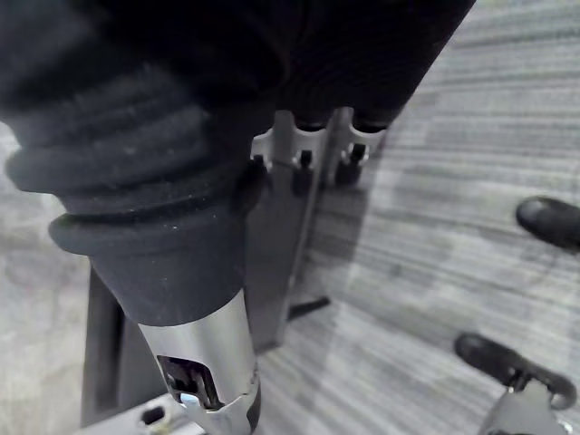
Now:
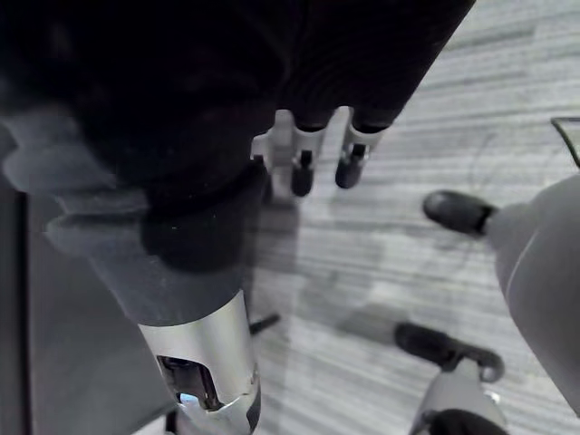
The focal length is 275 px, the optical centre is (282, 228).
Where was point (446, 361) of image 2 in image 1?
[512, 380]
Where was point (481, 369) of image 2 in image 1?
[550, 394]
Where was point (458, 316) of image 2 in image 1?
[534, 335]
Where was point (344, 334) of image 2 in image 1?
[397, 331]
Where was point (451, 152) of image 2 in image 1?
[563, 154]
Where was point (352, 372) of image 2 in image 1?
[399, 368]
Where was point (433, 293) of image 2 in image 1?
[510, 306]
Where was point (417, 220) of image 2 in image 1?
[505, 225]
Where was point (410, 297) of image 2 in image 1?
[480, 306]
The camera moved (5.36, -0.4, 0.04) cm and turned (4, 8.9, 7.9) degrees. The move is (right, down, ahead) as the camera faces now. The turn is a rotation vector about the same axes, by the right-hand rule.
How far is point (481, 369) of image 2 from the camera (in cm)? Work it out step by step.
In image 1: (550, 394)
Lens distortion: too large to triangulate
Estimated depth ≈ 54.0 cm
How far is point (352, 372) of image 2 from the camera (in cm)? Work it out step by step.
In image 1: (399, 368)
Lens distortion: small
Without the rotation = (399, 368) rotated by (-4, -8.9, -7.9) degrees = (373, 370)
Disparity in x = 373 − 352 = 21 px
Pixels from centre = 373 − 282 = 91 px
Depth = (focal length × move right − pixels from centre × move ahead) ÷ disparity = (275 × 5.36 − 91 × 0.04) ÷ 21 = (1474 − 3.64) ÷ 21 = 1470.36 ÷ 21 = 70.0 cm
